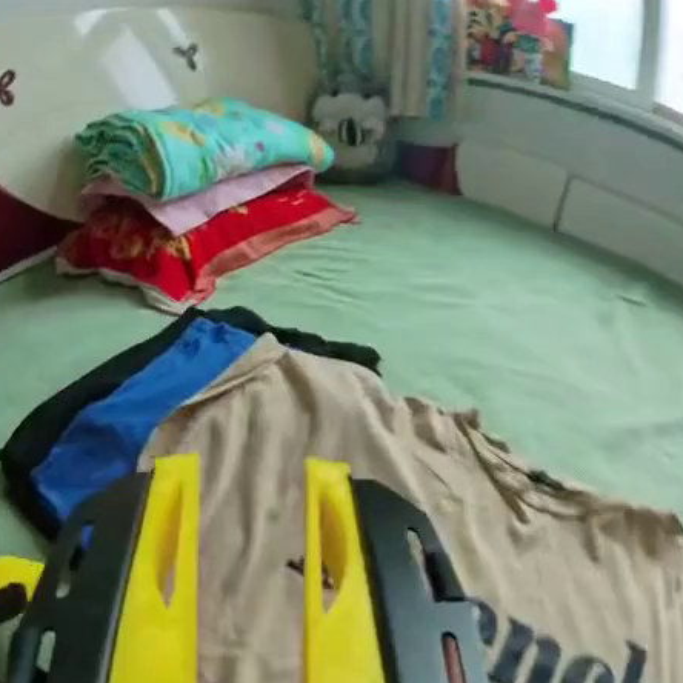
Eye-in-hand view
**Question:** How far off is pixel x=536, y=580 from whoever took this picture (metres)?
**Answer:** 0.329 metres.

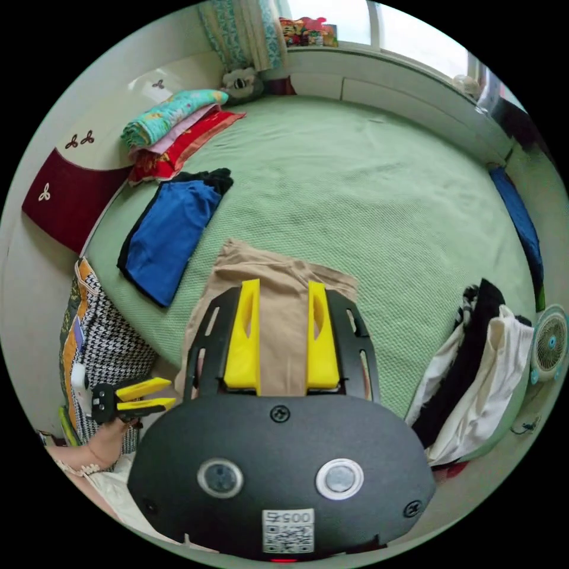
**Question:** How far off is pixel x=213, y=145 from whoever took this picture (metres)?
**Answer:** 0.528 metres.

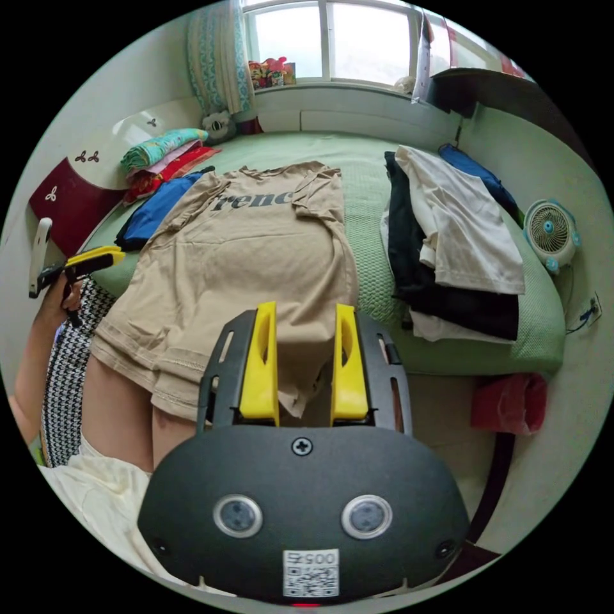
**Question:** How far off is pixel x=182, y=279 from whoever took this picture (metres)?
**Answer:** 0.296 metres.

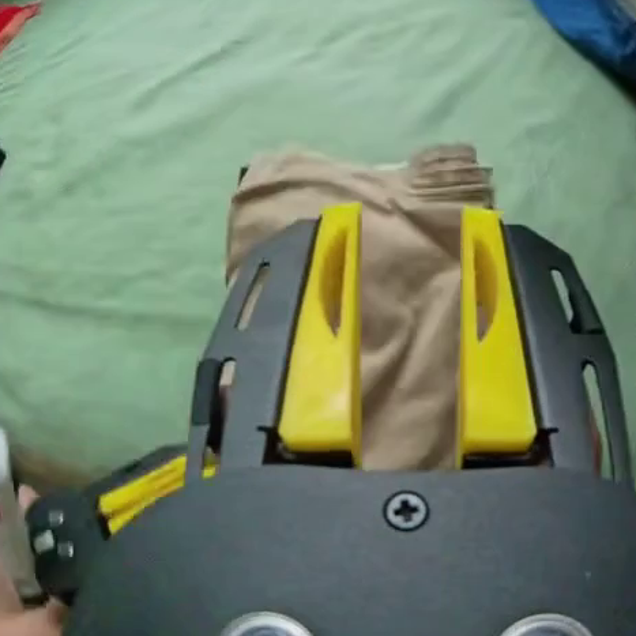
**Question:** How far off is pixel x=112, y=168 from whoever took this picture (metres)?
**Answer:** 0.558 metres.

